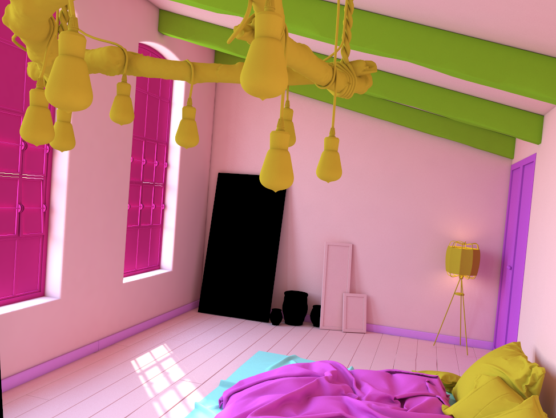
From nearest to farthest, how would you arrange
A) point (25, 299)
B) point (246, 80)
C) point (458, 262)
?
point (246, 80), point (25, 299), point (458, 262)

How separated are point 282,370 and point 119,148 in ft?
10.2

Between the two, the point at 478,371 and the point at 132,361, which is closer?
the point at 478,371

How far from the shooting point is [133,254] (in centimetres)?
669

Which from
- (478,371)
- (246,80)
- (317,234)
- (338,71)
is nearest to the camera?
(246,80)

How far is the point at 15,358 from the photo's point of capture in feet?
15.0

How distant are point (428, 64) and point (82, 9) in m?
3.44

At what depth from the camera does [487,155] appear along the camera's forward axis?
7.06 m

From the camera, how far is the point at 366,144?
7.53 meters

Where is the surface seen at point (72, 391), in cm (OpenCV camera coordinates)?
(-186, 165, 455)

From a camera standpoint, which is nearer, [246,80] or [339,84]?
[246,80]

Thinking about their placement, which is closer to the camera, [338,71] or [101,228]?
[338,71]

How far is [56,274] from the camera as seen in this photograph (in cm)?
509

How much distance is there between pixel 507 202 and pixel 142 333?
520 centimetres

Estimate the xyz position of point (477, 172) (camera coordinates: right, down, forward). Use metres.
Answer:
(2.79, -0.50, 7.10)

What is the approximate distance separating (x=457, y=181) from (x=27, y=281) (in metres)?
5.58

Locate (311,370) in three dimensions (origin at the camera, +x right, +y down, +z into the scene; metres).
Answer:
(0.29, 1.40, 4.37)

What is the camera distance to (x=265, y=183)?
146cm

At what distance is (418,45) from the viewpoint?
12.3 ft

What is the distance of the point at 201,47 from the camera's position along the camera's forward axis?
25.0 feet

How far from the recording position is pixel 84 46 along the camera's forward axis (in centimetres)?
115

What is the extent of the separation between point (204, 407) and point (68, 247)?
7.03 feet

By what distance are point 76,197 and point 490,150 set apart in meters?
5.30
